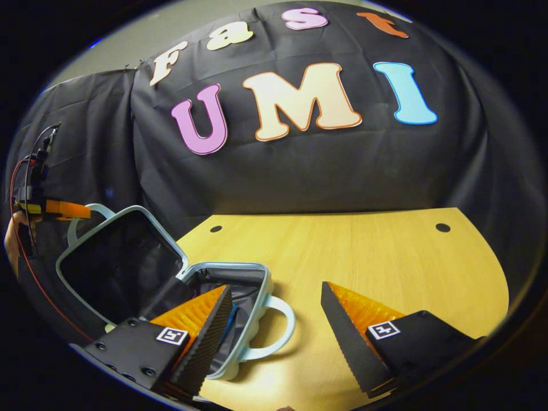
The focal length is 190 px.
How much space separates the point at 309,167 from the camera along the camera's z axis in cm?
64.4

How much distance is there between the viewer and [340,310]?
0.097 m

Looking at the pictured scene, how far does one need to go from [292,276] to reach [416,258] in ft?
1.126

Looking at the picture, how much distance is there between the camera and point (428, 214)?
20.35 inches

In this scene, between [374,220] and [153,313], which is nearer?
[153,313]

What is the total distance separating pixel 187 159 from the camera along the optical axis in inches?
30.14

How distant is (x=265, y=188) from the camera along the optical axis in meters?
0.733

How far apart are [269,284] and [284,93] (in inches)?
26.51

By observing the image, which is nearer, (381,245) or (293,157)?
(381,245)

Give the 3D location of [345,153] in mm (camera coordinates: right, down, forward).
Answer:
(251, -209, 582)

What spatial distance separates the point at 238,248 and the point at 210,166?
42.1 centimetres

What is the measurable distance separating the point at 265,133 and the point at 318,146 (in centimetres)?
19.9

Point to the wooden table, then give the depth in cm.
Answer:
[366,257], 42.6 cm

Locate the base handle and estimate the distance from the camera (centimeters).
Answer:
(274, 334), 27.2 centimeters

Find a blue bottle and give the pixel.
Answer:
(229,324)

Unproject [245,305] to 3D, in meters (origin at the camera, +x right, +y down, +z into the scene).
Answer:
(-0.060, 0.241, 0.331)

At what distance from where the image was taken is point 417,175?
52.2 cm

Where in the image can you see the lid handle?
(79,221)

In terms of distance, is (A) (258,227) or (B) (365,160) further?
(A) (258,227)

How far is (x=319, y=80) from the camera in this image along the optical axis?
1.616 feet

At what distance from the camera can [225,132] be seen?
25.59 inches
